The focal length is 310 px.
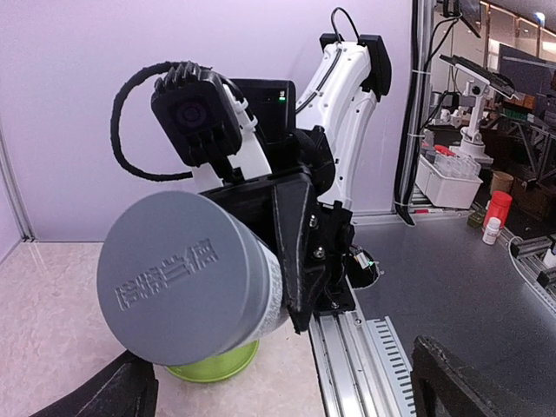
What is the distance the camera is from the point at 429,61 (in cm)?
55.9

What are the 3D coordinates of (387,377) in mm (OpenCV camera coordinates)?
(144, 224, 350)

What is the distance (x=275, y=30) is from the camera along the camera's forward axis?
0.534 meters

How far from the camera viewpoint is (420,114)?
2.036 feet

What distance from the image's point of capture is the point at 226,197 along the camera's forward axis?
0.177 metres

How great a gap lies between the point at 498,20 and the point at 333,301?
191.89 inches

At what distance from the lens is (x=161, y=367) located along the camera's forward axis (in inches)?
14.40

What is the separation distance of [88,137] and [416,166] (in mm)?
761

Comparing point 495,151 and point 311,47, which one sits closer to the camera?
point 311,47

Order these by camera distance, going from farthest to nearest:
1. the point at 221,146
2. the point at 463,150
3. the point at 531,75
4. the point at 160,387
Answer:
the point at 531,75
the point at 463,150
the point at 160,387
the point at 221,146

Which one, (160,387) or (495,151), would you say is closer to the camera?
(160,387)

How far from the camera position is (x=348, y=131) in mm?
433

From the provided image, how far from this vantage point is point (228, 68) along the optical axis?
0.562 m

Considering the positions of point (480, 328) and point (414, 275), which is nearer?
point (480, 328)

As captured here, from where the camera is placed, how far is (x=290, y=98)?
0.245 m

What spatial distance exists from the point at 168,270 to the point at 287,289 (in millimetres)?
56

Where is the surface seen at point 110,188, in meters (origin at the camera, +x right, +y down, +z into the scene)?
(-0.400, -0.047, 0.655)

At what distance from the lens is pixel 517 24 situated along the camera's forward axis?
9.510ft

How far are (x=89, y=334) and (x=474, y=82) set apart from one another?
3.288ft

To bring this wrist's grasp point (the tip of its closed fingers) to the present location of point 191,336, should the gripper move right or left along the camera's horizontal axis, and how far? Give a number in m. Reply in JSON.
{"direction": "left", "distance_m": 0.023}

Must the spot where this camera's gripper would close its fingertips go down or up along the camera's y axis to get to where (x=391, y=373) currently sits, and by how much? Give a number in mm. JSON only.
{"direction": "down", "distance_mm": 171}

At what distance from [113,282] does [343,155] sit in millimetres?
392

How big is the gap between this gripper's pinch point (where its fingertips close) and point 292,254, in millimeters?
49

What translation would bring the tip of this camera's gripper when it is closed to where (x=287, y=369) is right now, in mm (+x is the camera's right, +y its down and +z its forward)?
(11, 164, 279)

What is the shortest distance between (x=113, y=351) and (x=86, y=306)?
0.126 meters

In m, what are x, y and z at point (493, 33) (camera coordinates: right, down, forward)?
(3.055, -2.495, 3.109)

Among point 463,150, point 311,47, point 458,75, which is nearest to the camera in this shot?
point 311,47
